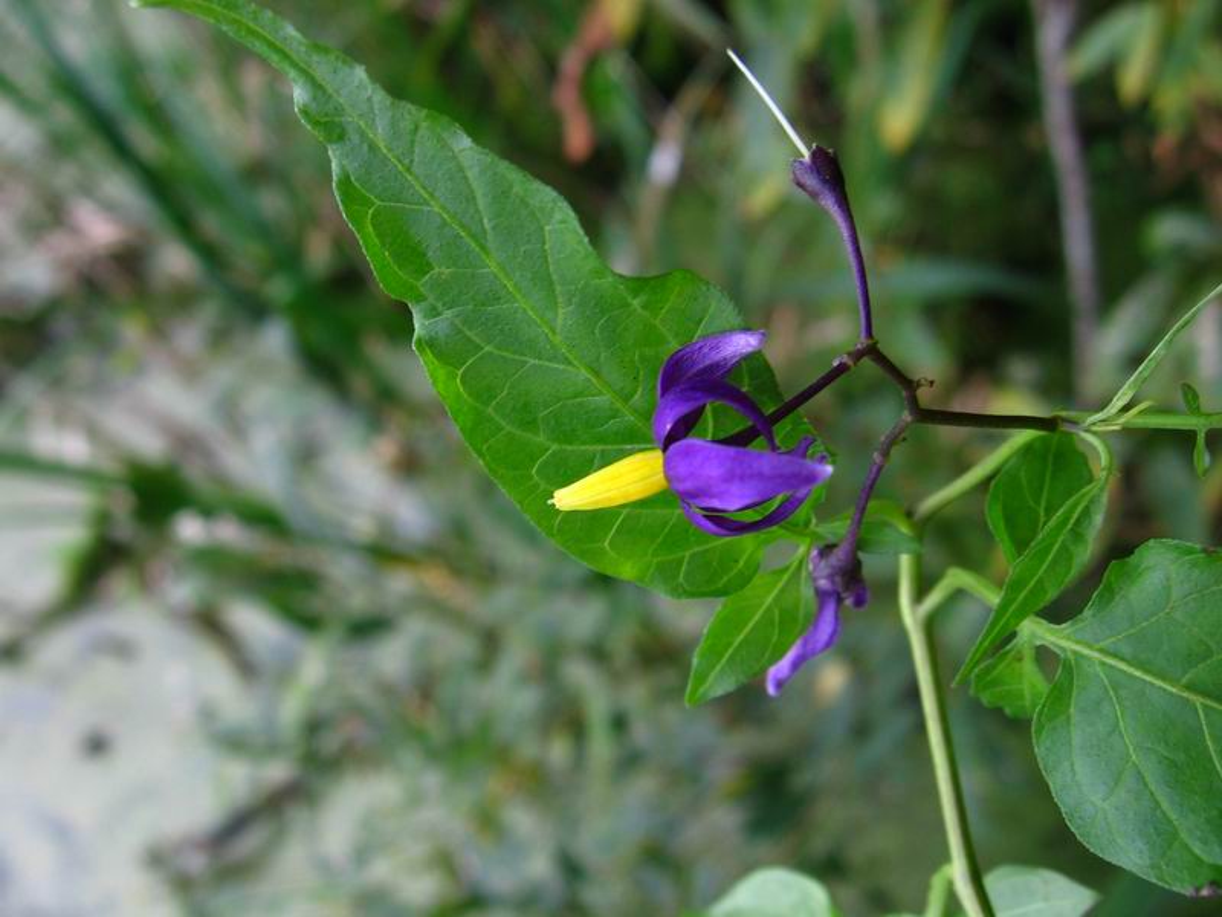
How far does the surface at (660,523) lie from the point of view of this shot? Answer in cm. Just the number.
10.3
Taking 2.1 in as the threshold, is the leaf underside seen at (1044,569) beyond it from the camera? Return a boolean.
True
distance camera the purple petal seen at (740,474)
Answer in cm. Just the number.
9.3
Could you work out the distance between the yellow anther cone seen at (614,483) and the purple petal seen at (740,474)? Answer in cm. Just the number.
0.8
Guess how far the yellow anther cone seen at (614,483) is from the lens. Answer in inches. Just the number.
3.9
